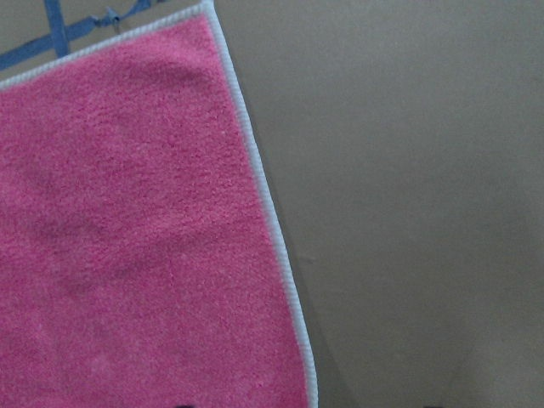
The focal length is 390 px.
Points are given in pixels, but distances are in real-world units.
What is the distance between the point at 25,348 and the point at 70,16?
0.198 metres

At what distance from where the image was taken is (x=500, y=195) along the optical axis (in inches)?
7.25

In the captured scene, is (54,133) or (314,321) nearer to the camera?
(314,321)

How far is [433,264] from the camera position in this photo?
18.8 centimetres

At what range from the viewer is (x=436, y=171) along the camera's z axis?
190 mm

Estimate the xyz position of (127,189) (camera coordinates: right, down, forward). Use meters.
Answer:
(-0.081, -0.007, 0.219)

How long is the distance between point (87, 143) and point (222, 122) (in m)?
0.081

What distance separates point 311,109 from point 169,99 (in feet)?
0.258

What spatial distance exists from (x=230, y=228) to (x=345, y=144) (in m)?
0.073

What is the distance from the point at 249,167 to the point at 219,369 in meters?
0.106

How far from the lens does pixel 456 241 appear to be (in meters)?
0.187

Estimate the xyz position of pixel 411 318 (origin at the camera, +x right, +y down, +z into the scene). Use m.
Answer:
(0.067, 0.055, 0.189)

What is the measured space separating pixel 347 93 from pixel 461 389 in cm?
15.2

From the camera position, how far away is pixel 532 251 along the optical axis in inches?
7.09

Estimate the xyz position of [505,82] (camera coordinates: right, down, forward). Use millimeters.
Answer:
(111, -58, 187)

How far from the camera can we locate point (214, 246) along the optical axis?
0.207 meters

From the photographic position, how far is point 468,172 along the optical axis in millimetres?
187

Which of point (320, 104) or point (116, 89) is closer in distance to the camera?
point (320, 104)

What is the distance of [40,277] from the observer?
0.743 ft

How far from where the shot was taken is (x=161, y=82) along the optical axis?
0.219 metres

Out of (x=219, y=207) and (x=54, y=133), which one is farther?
(x=54, y=133)
